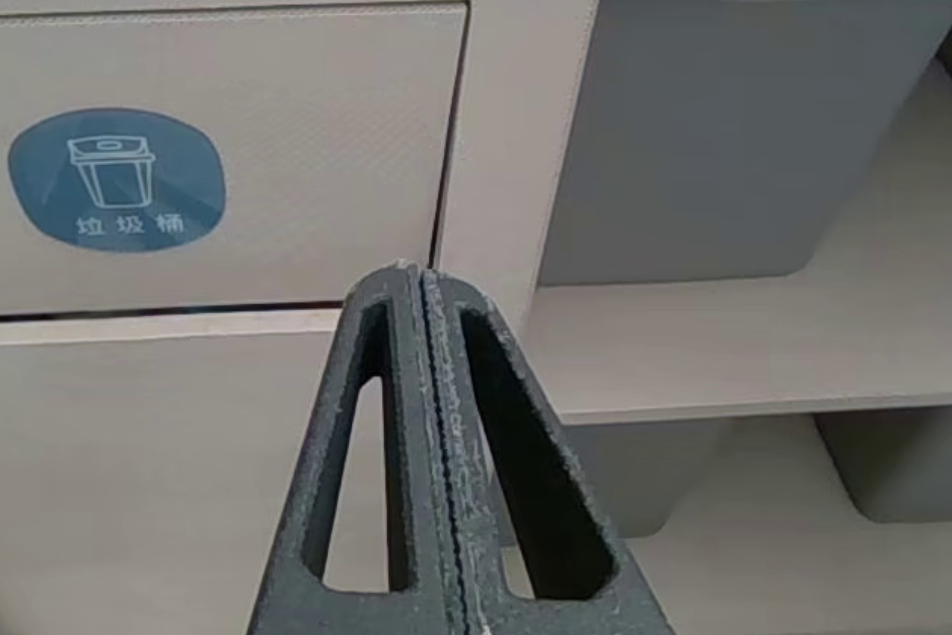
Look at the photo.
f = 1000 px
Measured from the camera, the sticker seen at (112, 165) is 46cm away.
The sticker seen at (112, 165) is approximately 10cm in width.
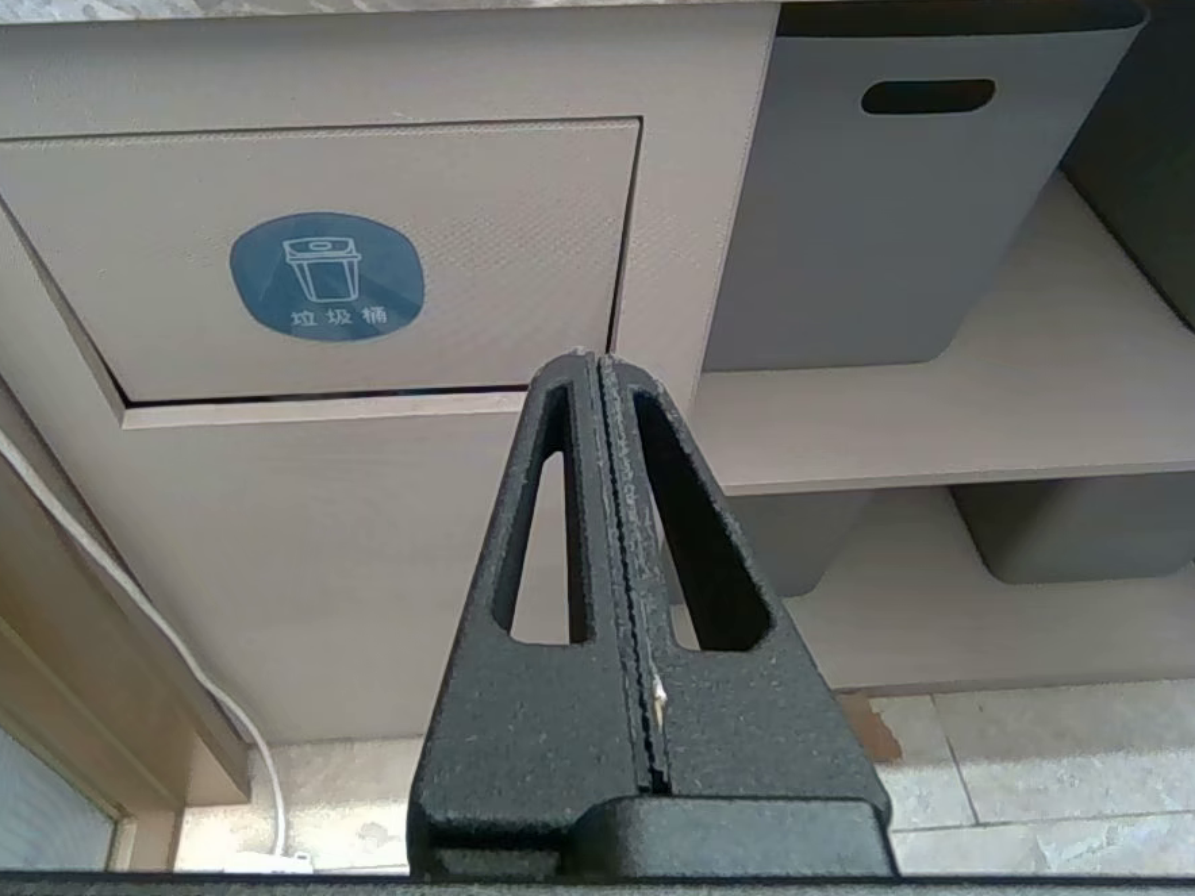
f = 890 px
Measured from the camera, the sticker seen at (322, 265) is 46cm away.
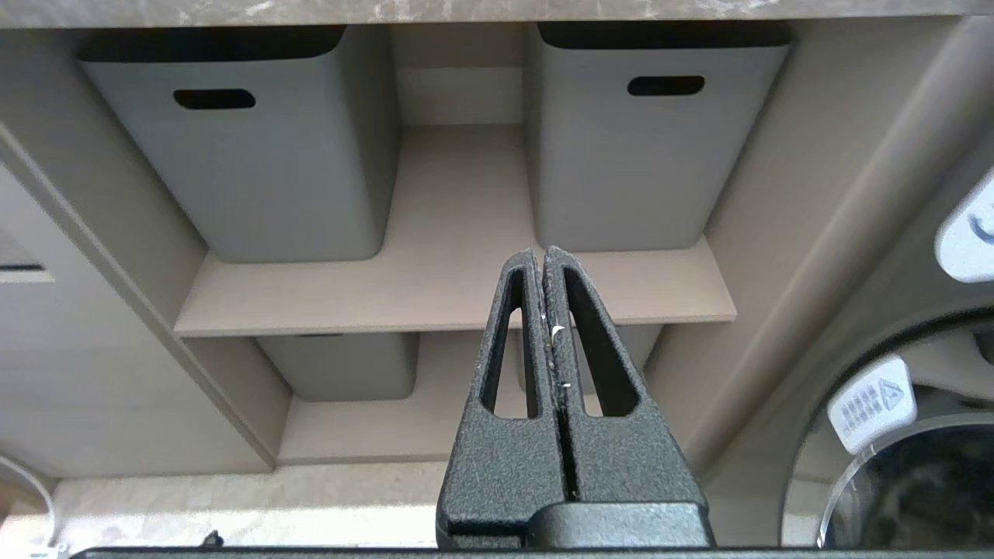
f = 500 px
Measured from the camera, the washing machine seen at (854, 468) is 42cm away.
